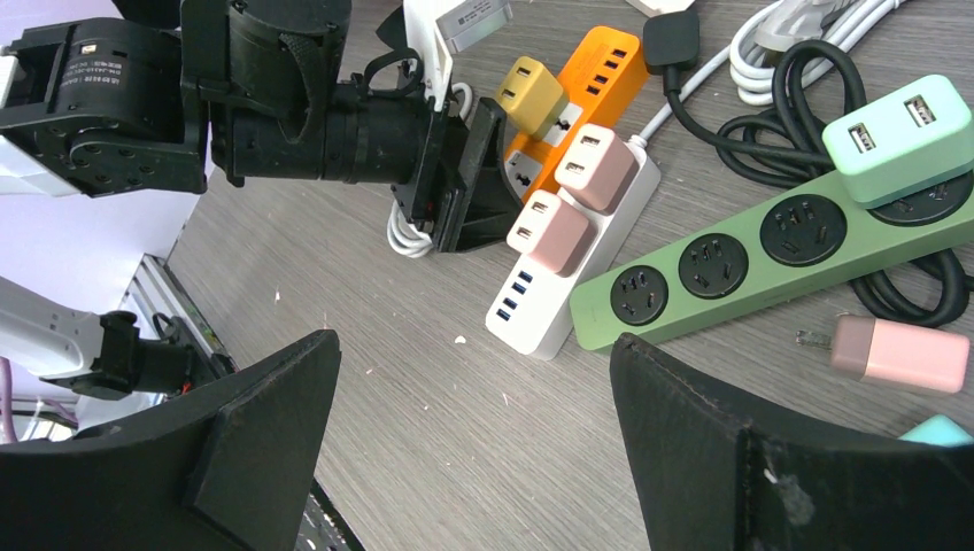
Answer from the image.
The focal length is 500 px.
How far ahead of the fingertips is the yellow plug, measured along the gripper's pointing direction? About 23.4 cm.
For alignment with the yellow plug, is a left correction of the hand required? (Y/N) N.
Is the orange power strip right of the gripper or left of it? Right.
how far forward along the tool axis is the orange power strip relative to the finger tips About 25.9 cm.
